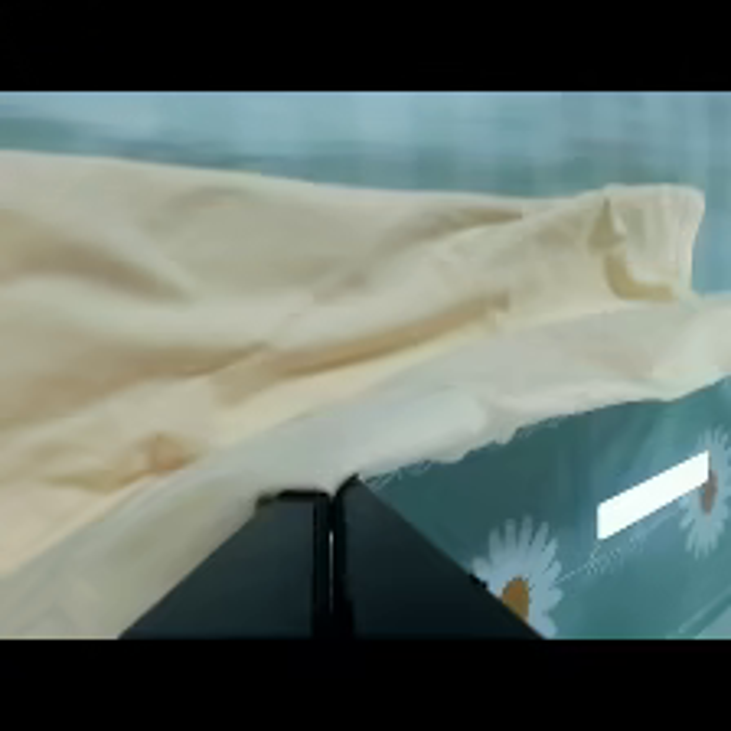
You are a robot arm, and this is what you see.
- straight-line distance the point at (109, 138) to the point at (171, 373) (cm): 10
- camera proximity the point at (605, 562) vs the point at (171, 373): point at (171, 373)
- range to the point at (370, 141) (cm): 42
